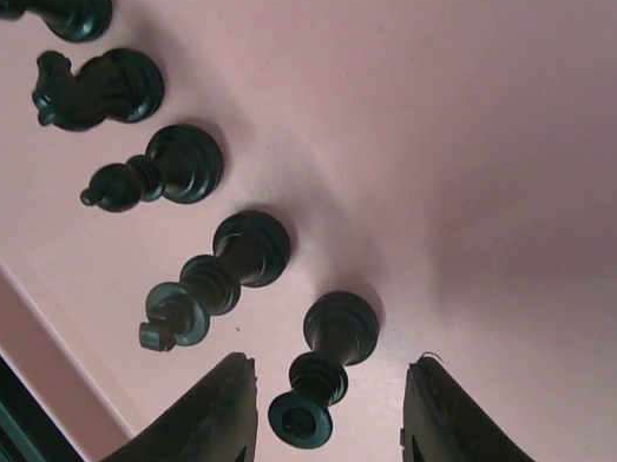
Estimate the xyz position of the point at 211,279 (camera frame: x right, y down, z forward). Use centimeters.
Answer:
(-1.9, 1.0, 9.2)

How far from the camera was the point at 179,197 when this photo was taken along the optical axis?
0.112 meters

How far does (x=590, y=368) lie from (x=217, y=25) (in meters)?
0.116

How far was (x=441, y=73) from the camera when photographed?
0.093 meters

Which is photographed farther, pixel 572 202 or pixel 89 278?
pixel 89 278

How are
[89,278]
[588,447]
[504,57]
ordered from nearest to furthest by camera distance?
[504,57]
[588,447]
[89,278]

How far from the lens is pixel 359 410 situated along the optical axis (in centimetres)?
12.7

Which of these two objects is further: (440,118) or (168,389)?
(168,389)

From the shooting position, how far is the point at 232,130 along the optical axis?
0.111m

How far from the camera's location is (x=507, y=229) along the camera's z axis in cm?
9.9

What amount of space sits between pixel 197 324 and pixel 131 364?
0.075 metres

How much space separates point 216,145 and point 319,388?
6.1 centimetres

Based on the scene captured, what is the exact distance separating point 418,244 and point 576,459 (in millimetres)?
67

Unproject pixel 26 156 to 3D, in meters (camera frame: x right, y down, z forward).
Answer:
(-0.079, -0.021, 0.133)

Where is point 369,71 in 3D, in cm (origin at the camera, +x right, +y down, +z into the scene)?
(1.3, -3.4, 9.7)

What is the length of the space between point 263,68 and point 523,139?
5.8cm

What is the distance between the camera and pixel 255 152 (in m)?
0.111

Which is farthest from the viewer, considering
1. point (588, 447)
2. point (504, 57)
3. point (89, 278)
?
point (89, 278)

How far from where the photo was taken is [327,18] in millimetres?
96

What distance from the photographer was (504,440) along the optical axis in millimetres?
60

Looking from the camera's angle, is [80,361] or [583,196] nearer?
[583,196]

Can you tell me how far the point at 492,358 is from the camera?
0.110 metres
